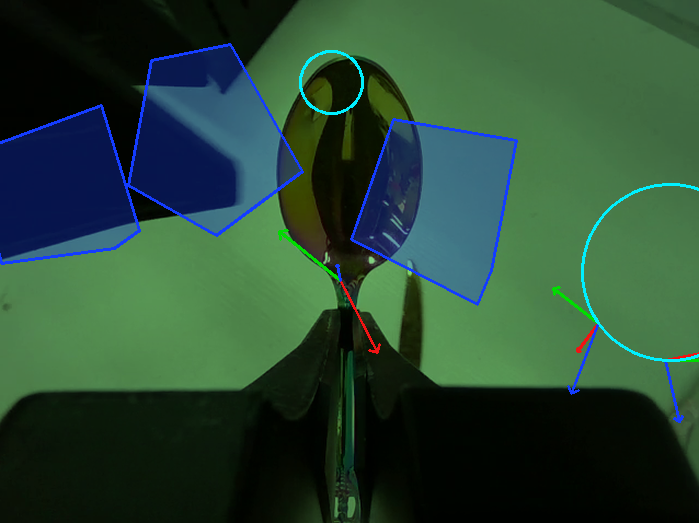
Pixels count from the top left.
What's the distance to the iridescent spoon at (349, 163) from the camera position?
12.4 cm
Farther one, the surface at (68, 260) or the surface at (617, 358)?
The surface at (68, 260)
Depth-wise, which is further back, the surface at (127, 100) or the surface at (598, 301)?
The surface at (598, 301)
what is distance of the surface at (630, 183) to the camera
36.0 cm
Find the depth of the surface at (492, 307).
34.8 cm
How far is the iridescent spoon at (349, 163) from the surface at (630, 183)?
33.5 cm
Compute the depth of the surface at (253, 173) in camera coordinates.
39.1 cm
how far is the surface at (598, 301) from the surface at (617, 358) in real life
4.5 cm
